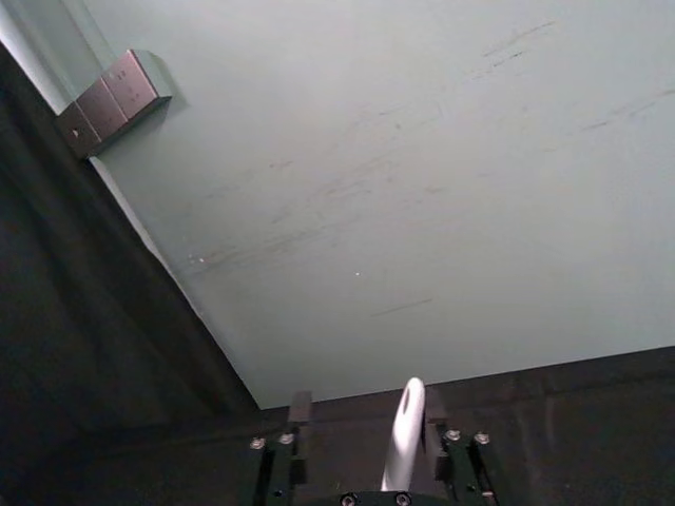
**Question:** depth check: the spot at pixel [59, 406] vs the spot at pixel [643, 36], which is farther
**Answer:** The spot at pixel [59, 406]

**Question:** For this photo, is the spot at pixel [147, 333] or the spot at pixel [655, 178] closer to the camera?
**Answer:** The spot at pixel [655, 178]

**Question:** what is distance of the spot at pixel [451, 254] to the camera
**Answer:** 702 millimeters

**Question:** Measure the spot at pixel [643, 36] to the spot at pixel [616, 347], straight line.
**Answer:** 462 millimeters

**Question:** Depth reading at the spot at pixel [92, 69]?
**Answer:** 774 millimeters

